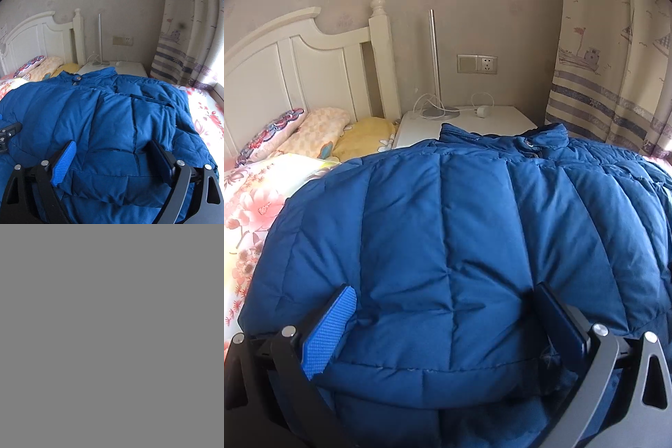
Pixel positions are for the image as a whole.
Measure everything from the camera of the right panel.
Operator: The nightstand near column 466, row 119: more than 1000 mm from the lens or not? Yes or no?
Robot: No
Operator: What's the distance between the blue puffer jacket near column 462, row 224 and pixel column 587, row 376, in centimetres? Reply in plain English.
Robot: The actual distance between the blue puffer jacket near column 462, row 224 and pixel column 587, row 376 is close to 9.4 cm.
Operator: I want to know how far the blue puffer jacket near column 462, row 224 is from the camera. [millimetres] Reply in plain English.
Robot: Relative to the camera, the blue puffer jacket near column 462, row 224 sits at a depth of 116 mm.
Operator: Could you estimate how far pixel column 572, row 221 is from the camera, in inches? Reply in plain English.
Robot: Pixel column 572, row 221 has a depth from the camera of 4.6 in.
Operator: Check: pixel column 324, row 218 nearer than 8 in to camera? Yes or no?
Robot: Yes
